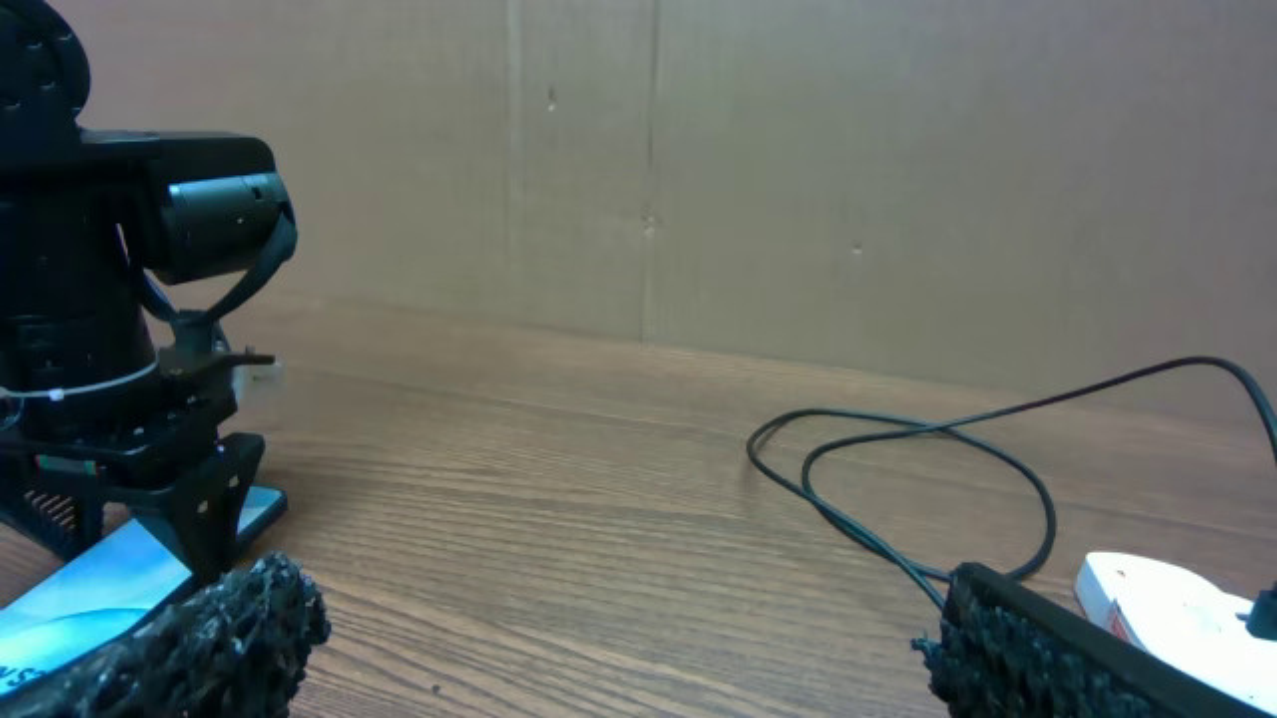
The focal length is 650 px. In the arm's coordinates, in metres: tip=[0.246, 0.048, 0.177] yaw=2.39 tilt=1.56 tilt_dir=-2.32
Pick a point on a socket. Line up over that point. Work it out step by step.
Socket: pixel (1178, 601)
Where the gripper would land: below the image
Offset right in the image ~ 0.268 m
Offset up in the image ~ 0.161 m
Image right, in the arm's axes = (cos(yaw), sin(yaw)) = (cos(2.39), sin(2.39)) = (-0.731, 0.683)
Image up, in the arm's axes = (-sin(yaw), cos(yaw)) = (-0.683, -0.731)
Move = offset right * image right + offset up * image up = 0.268 * (-0.731, 0.683) + 0.161 * (-0.683, -0.731) = (-0.306, 0.065) m
New position = tip + move = (0.246, 0.048) + (-0.306, 0.065) = (-0.060, 0.113) m
Distance to move = sqrt((-0.306)**2 + 0.065**2) = 0.313 m
Lined up to begin with (within 0.02 m)? 0.313 >= 0.02, so no
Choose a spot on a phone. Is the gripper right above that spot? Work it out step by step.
Phone: pixel (90, 601)
Where the gripper would land: below the image
Offset right in the image ~ -0.253 m
Offset up in the image ~ 0.154 m
Image right, in the arm's axes = (cos(yaw), sin(yaw)) = (cos(2.39), sin(2.39)) = (-0.731, 0.683)
Image up, in the arm's axes = (-sin(yaw), cos(yaw)) = (-0.683, -0.731)
Move = offset right * image right + offset up * image up = -0.253 * (-0.731, 0.683) + 0.154 * (-0.683, -0.731) = (0.080, -0.285) m
New position = tip + move = (0.246, 0.048) + (0.080, -0.285) = (0.326, -0.237) m
Distance to move = sqrt(0.080**2 + (-0.285)**2) = 0.296 m
Lined up (within 0.02 m)? 0.296 >= 0.02, so no
